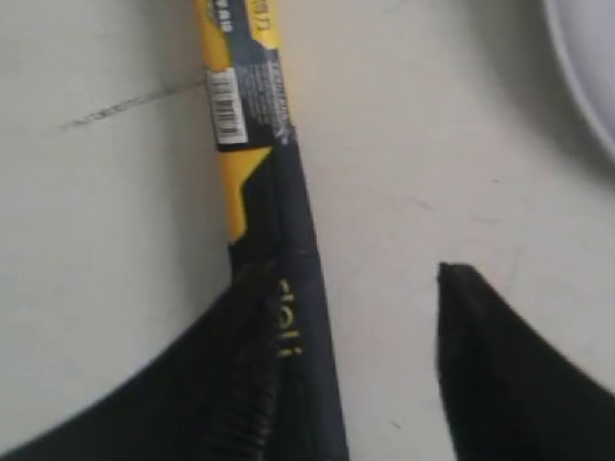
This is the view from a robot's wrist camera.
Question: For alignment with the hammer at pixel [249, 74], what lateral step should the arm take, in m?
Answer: Left by 0.034 metres

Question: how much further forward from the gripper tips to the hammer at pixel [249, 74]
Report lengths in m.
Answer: Around 0.091 metres

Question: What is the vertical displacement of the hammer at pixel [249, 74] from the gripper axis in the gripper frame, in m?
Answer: Up by 0.020 metres

